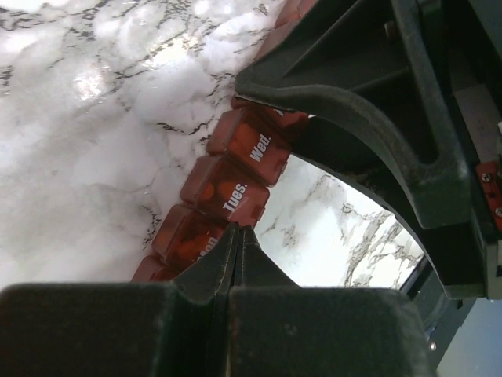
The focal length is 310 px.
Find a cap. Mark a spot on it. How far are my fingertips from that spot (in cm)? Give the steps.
Where the fingertips would meet: at (239, 231), depth ~ 14.9 cm
Cap: at (218, 186), depth ~ 14.6 cm
Forward = object depth - fingertip depth = 14.6 - 14.9 = -0.3 cm
Right of the fingertips ~ -1.0 cm
Down from the fingertips ~ -2.1 cm
Straight-line distance = sqrt(forward**2 + right**2 + down**2) = sqrt((-0.3)**2 + (-1.0)**2 + (-2.1)**2) = 2.3 cm
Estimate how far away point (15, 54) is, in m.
0.115
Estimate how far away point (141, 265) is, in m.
0.149
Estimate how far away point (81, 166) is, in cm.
13.2
